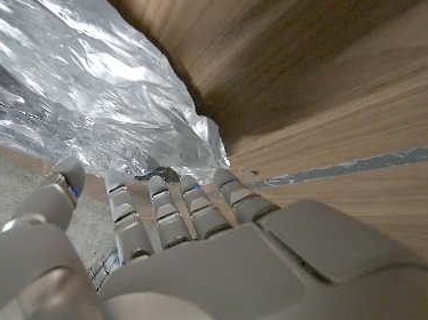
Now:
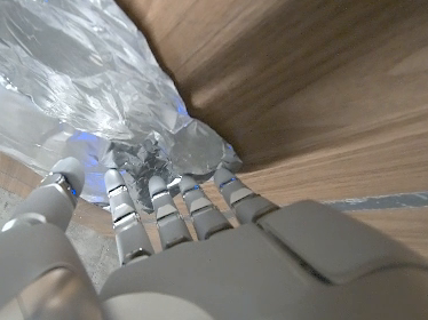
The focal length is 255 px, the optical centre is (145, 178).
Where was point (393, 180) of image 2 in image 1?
[370, 142]
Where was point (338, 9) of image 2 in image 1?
[287, 24]
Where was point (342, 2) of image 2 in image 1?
[289, 20]
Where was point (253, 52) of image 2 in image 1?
[238, 54]
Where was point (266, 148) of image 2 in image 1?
[263, 124]
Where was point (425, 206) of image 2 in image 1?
[405, 164]
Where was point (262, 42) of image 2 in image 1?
[243, 48]
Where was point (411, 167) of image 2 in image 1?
[379, 130]
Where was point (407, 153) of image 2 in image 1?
[372, 119]
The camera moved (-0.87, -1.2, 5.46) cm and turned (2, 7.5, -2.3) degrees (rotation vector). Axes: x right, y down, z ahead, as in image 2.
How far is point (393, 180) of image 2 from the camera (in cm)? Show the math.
Match in image 1: (370, 142)
Lens distortion: small
Without the rotation = (370, 142) rotated by (-2, -7.5, 2.3) degrees = (317, 162)
Shift in x = 317 − 393 = -76 px
Pixels from centre = 317 − 145 = 172 px
Depth = (focal length × move right − pixels from centre × move ahead) ÷ shift = (255 × (-0.87) − 172 × 5.46) ÷ (-76) = (-221.85 − 939.12) ÷ (-76) = -1160.97 ÷ (-76) = 15.3 cm
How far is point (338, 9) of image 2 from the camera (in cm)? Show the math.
Match in image 1: (287, 24)
Lens distortion: small, but non-square pixels can throw off triangulation
Depth ≈ 8.9 cm
